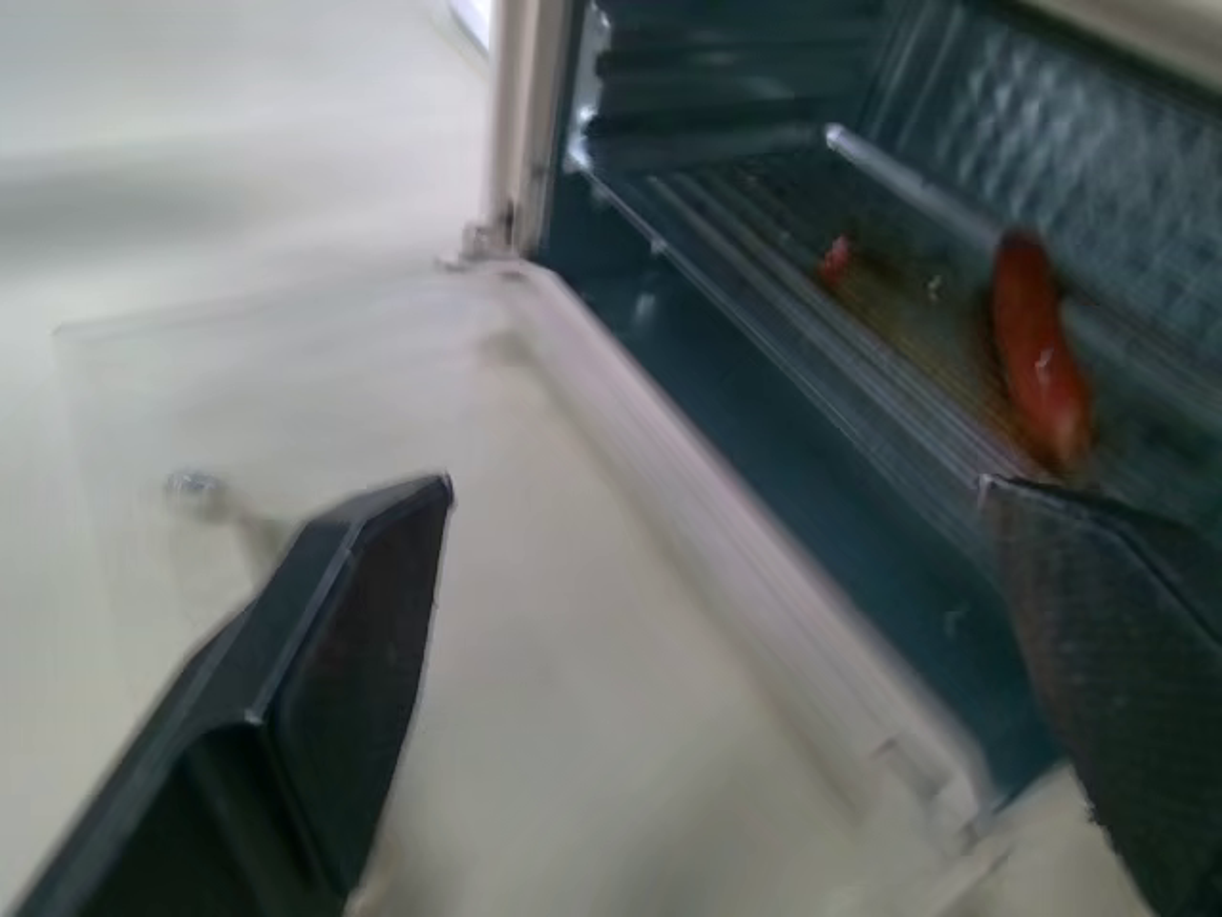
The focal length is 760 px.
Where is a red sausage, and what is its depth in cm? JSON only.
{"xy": [1045, 383], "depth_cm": 23.4}
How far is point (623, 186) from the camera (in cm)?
29.4
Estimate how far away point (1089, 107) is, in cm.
30.5
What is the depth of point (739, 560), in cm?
21.7
